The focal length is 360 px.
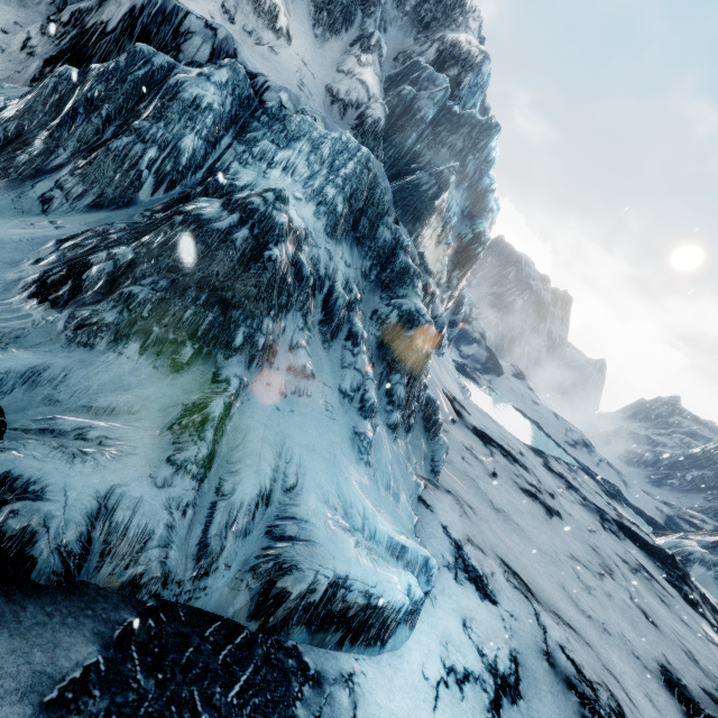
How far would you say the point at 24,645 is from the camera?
2283 millimetres

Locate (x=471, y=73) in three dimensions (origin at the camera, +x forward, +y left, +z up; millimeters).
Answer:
(23438, -7361, 18640)

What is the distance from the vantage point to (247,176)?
22.0 feet

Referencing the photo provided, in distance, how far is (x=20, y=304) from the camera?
4.25 metres

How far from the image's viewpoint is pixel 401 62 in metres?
23.7

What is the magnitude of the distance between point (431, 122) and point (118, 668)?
26343 millimetres

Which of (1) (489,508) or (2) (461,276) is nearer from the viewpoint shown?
(1) (489,508)

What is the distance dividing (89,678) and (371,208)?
8417 mm

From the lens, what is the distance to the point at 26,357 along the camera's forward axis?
149 inches

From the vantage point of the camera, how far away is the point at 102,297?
4367 mm

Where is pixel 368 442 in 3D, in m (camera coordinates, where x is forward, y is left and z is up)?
(6.26, -0.17, -1.46)

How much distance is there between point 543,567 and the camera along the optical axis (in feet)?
30.8

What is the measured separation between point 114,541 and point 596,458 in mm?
56315

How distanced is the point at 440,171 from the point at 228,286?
18.6m

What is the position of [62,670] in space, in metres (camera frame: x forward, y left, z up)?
(2.29, 1.89, -1.99)

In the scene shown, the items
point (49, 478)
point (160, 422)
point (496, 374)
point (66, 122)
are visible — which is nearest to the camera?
point (49, 478)

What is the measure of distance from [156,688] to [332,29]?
2578 cm

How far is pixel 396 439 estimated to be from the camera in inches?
316

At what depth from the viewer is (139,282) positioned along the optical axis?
14.6 ft

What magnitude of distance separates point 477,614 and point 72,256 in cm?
801

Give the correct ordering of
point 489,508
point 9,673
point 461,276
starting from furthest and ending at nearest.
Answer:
point 461,276
point 489,508
point 9,673

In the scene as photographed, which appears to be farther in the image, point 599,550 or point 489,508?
point 599,550

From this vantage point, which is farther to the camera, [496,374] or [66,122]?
[496,374]
